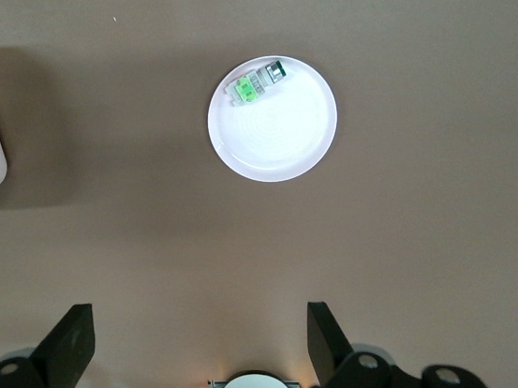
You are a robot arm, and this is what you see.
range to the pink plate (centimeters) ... 54
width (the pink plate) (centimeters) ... 18
